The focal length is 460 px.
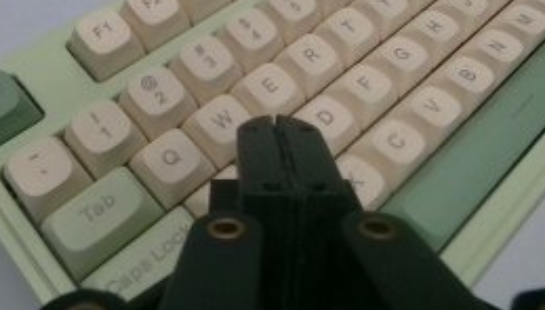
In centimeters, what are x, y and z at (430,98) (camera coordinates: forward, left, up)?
(14.6, -4.8, 1.8)

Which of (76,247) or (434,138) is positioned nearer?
(76,247)

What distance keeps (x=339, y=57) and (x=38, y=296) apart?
112mm

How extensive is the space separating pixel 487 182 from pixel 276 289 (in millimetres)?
86

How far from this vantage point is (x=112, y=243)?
0.371 ft

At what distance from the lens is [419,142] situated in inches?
5.39

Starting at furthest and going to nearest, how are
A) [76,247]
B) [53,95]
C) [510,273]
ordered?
[510,273] → [53,95] → [76,247]

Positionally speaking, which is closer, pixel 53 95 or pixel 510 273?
pixel 53 95

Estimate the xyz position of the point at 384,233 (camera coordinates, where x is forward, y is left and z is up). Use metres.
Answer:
(0.069, -0.016, -0.011)

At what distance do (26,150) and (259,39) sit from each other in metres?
0.08

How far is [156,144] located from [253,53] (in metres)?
0.04

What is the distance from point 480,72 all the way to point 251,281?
124mm

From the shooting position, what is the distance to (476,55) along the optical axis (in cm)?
15.9

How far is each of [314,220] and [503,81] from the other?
0.11 metres

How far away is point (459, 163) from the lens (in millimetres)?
138

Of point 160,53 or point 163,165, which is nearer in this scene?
point 163,165

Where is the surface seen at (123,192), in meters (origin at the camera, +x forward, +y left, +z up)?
(0.116, 0.039, -0.010)

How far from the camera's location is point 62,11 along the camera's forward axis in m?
0.19

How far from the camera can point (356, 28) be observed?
0.509 feet

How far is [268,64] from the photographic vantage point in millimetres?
143

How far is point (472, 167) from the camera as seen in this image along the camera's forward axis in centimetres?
13.8

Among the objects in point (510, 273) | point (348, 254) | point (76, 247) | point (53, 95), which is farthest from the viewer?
point (510, 273)

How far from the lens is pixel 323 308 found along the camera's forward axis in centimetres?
7.9
